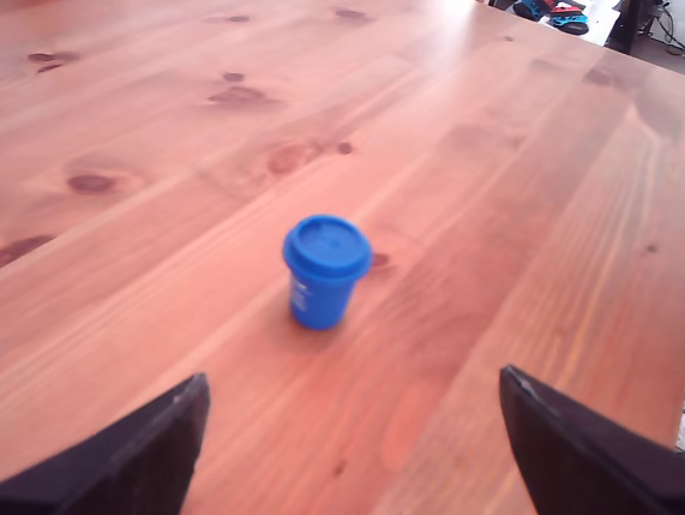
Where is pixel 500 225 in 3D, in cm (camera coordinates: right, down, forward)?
(9.1, -1.9, 31.3)

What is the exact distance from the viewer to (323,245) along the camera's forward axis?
21.7cm

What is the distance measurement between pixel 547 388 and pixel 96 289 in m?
0.192

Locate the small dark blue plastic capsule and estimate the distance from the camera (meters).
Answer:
(324, 273), 0.208 meters

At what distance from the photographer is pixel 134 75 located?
1.227 feet

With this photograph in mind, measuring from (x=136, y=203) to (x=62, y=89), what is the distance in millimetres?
127

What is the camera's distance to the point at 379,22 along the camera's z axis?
1.693ft

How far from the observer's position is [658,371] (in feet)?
0.820

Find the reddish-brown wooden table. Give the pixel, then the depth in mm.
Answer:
(124,118), 334 mm

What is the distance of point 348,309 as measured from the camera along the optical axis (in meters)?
0.248

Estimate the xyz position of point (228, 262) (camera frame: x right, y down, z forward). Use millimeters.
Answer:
(-55, 2, 258)

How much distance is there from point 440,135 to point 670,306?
177 millimetres

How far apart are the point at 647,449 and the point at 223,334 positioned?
172 millimetres

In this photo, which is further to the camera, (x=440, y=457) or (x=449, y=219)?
(x=449, y=219)

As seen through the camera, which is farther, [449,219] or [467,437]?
[449,219]

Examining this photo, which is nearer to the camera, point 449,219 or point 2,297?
point 2,297

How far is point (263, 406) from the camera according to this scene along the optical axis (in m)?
0.206

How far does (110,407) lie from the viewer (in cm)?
19.6

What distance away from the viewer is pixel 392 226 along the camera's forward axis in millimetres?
298
